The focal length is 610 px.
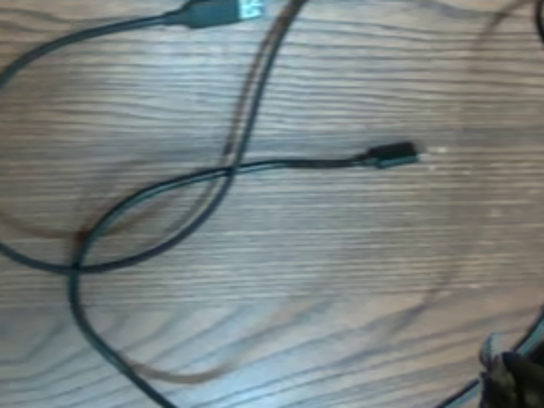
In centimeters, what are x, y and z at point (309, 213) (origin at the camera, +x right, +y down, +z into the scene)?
(1.9, 0.5, 32.8)

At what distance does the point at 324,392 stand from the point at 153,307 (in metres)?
0.108

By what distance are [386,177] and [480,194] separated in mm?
55

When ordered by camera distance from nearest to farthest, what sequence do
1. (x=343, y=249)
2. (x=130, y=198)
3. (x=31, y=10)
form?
1. (x=31, y=10)
2. (x=130, y=198)
3. (x=343, y=249)

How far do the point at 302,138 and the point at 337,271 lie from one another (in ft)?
0.247

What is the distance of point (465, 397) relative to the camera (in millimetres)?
374

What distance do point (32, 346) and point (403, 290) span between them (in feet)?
0.657

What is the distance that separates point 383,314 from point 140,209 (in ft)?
0.478

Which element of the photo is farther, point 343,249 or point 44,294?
point 343,249

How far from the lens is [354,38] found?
31.3 cm

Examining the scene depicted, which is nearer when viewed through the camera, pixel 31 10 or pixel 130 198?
pixel 31 10

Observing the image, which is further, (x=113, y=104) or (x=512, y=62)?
(x=512, y=62)

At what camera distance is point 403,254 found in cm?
34.6

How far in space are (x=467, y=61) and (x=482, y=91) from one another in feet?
0.060

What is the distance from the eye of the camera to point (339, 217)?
33.2 centimetres

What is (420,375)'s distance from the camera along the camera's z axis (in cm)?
36.4

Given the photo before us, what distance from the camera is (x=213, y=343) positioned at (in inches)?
13.01

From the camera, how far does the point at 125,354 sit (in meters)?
0.320

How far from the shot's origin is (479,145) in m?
0.342

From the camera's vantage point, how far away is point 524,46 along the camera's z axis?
336mm

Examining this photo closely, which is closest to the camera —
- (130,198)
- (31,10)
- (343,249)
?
(31,10)

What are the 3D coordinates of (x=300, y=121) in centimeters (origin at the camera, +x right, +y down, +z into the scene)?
(1.4, -4.3, 31.6)

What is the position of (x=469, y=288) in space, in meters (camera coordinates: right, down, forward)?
(0.108, 0.046, 0.360)
